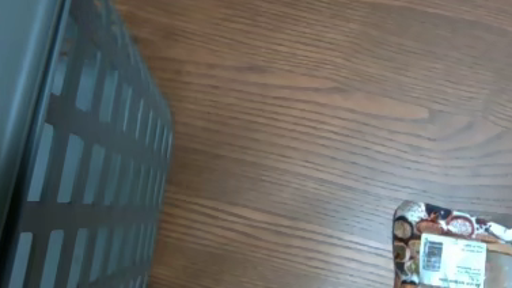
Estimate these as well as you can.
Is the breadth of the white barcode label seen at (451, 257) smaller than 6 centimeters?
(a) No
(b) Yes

b

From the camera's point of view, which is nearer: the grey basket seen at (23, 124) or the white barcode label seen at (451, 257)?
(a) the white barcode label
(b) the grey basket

b

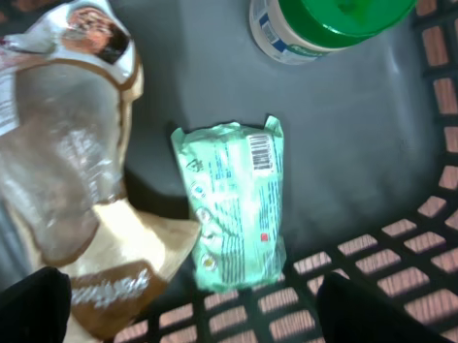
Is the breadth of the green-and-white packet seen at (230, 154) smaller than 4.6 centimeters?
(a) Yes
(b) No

b

